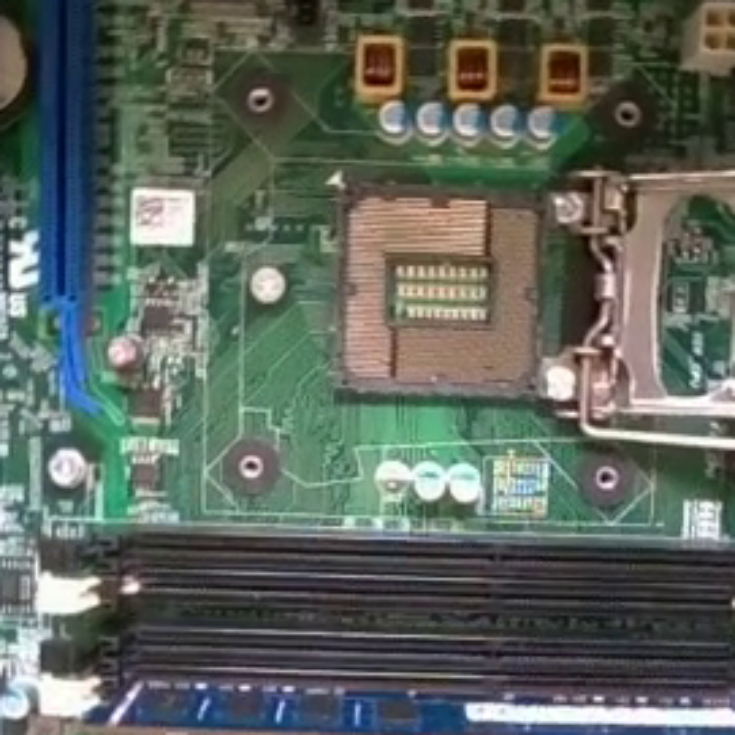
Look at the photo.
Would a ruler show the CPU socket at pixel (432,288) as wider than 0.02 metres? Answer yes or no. Yes
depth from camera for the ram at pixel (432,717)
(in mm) The ram at pixel (432,717) sits about 212 millimetres away.
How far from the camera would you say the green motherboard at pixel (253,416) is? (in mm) The depth is 226 millimetres.
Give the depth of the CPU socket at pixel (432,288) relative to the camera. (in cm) About 22 centimetres from the camera.
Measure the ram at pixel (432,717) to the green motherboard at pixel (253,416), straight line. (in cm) My estimate is 7 centimetres.
